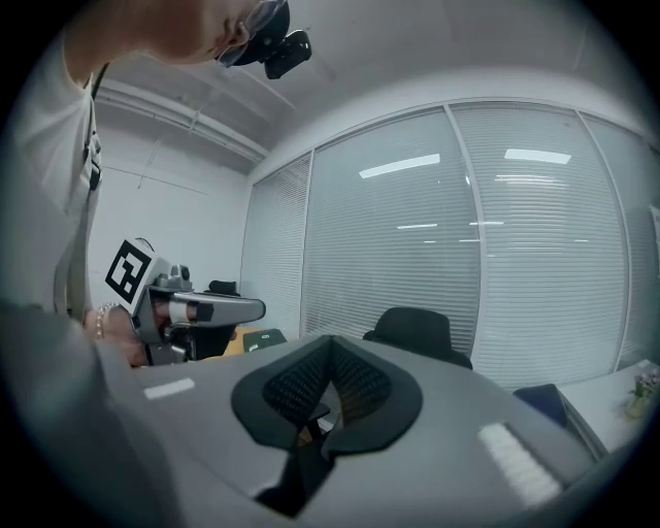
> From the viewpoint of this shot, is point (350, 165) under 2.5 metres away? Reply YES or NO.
YES.
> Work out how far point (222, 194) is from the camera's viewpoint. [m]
1.74 metres.
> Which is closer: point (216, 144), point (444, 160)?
Point (444, 160).
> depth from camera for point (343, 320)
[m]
0.93 metres.
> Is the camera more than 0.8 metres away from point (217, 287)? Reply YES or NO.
YES.
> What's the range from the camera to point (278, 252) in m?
1.35 metres.
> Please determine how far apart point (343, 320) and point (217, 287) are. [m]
1.62 metres.
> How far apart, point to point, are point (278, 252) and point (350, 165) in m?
0.92 metres.
